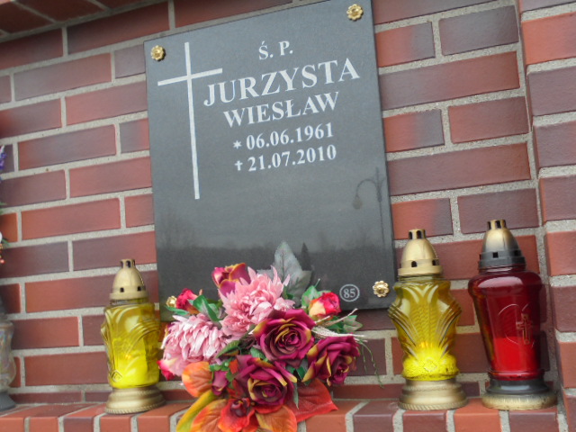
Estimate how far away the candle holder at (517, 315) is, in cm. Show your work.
Opposite edges: (496, 220), (521, 411)
True span ≈ 29.6 cm
Span in the image = √((521 - 496)² + (411 - 220)²) = 193 px
Focal length ≈ 630 px
Distance from the camera = focal length · true span / span in the image = 630 · 29.6 / 193 = 96.6 cm
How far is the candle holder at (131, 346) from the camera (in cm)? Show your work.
Opposite edges: (127, 259), (136, 413)
True span ≈ 29.3 cm
Span in the image = √((136 - 127)² + (413 - 259)²) = 154 px
Distance from the camera = focal length · true span / span in the image = 630 · 29.3 / 154 = 119.9 cm
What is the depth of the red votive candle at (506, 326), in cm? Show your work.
Opposite edges: (496, 219), (519, 410)
True span ≈ 29.6 cm
Span in the image = √((519 - 496)² + (410 - 219)²) = 192 px
Distance from the camera = focal length · true span / span in the image = 630 · 29.6 / 192 = 97.1 cm
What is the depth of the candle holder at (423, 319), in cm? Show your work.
Opposite edges: (418, 228), (432, 410)
True span ≈ 29.5 cm
Span in the image = √((432 - 418)² + (410 - 228)²) = 183 px
Distance from the camera = focal length · true span / span in the image = 630 · 29.5 / 183 = 101.6 cm
